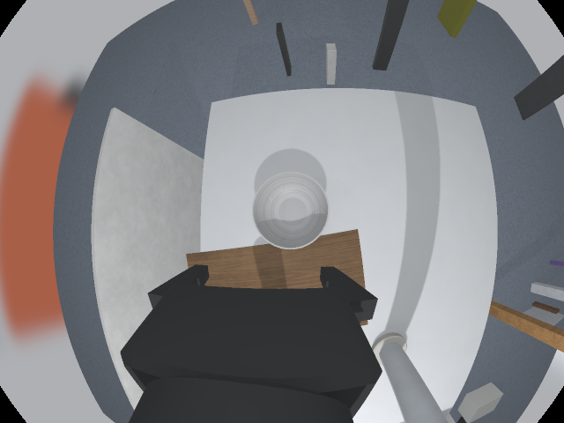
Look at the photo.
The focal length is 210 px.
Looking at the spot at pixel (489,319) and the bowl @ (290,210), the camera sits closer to the bowl @ (290,210).
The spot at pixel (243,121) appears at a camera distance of four hundred eighty-seven millimetres.
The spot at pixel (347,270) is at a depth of four hundred sixteen millimetres.
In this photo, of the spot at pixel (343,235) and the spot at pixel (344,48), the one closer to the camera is the spot at pixel (343,235).
